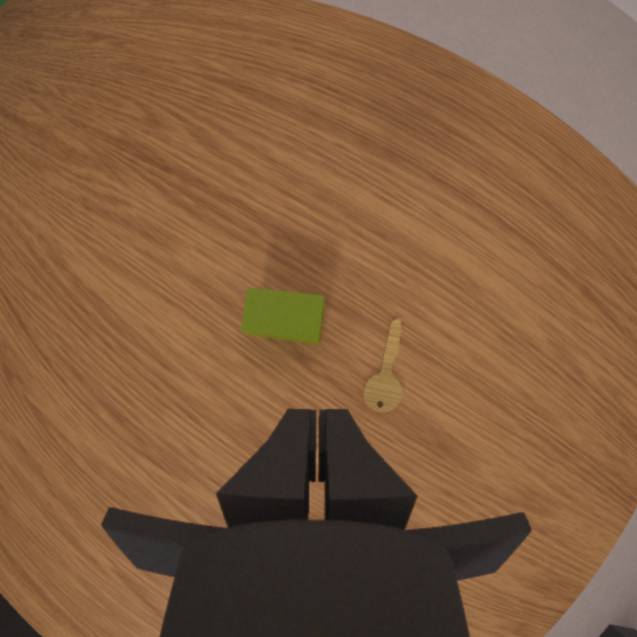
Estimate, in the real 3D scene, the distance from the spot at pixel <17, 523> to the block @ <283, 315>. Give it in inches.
roughly 12.9 in

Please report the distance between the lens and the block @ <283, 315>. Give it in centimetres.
The depth is 18.2 cm.

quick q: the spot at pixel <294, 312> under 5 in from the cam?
Nope.

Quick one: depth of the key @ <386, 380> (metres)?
That's 0.202 m.

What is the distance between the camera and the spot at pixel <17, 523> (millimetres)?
About 197 mm.

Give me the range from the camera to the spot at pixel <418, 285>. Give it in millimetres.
About 212 mm.

